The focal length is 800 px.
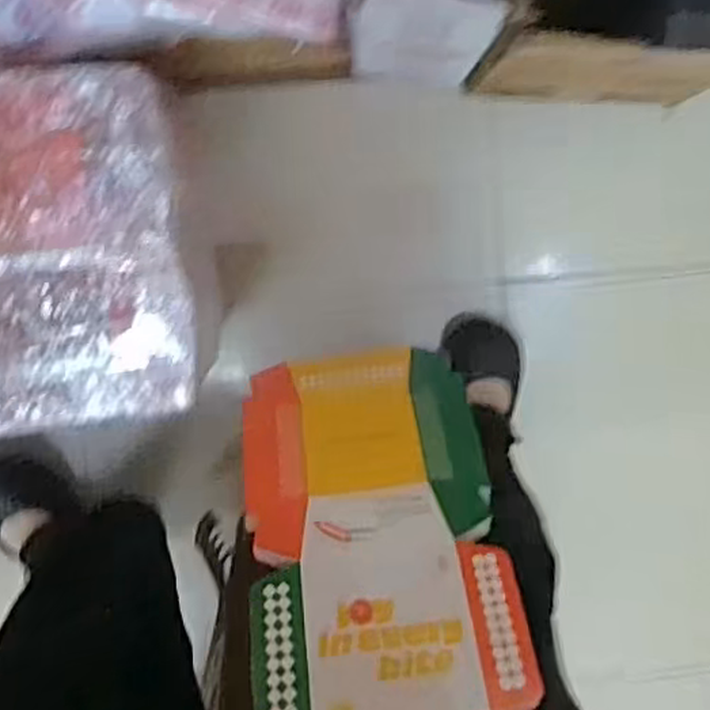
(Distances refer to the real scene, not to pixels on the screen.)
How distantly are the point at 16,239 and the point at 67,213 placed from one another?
5.2 centimetres

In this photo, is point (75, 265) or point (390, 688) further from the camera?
point (75, 265)

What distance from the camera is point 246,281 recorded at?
1121 mm

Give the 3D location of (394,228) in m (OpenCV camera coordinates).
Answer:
(0.057, -0.185, 1.147)

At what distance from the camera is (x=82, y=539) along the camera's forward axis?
3.669ft

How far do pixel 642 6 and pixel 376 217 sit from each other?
0.468 meters

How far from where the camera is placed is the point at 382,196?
112.7 cm

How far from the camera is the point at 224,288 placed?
1.110 metres

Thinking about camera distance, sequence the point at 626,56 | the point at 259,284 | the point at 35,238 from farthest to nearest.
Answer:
the point at 259,284 → the point at 626,56 → the point at 35,238

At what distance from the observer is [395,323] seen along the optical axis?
119.6 cm

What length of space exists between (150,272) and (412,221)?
1.647ft

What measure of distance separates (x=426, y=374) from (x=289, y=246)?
50.6 centimetres

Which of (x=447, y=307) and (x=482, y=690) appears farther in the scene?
(x=447, y=307)

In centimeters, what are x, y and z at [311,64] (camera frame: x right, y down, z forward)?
(-4.8, -31.8, 84.1)

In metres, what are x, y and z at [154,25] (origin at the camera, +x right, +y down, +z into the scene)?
(-0.217, -0.355, 0.820)

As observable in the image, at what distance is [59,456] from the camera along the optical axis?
112.4 cm

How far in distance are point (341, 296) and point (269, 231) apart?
0.147 m

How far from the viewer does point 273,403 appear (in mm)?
659

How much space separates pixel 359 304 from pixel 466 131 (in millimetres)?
296

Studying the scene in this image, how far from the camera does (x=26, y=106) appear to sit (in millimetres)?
698

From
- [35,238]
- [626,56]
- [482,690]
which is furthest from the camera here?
[626,56]

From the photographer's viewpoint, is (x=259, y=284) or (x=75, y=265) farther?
(x=259, y=284)

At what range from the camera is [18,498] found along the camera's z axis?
3.657 ft
